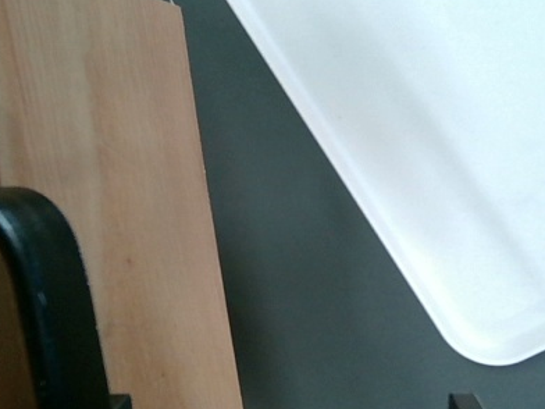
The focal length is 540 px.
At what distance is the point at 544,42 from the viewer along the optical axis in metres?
0.293

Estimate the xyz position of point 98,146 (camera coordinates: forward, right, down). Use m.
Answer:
(0.186, -0.058, -0.019)

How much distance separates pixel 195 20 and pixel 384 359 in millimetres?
278

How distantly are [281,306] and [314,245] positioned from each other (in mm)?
55

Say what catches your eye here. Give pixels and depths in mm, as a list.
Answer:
- dark bar handle (56, 344): 110 mm

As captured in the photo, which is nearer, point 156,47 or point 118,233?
point 118,233

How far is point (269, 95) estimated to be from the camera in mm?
379

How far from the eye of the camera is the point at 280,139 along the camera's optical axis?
37.9 cm

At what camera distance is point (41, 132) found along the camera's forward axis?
0.167 m

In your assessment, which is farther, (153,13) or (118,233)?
(153,13)

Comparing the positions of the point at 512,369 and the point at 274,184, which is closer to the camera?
the point at 512,369

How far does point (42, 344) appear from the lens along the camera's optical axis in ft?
0.357

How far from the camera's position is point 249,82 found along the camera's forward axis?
15.15 inches

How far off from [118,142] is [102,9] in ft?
0.163

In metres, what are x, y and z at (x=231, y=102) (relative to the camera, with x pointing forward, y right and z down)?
(0.394, -0.029, -0.074)

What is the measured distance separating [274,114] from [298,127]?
2.0cm

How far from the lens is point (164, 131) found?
216 mm

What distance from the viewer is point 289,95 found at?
14.49 inches
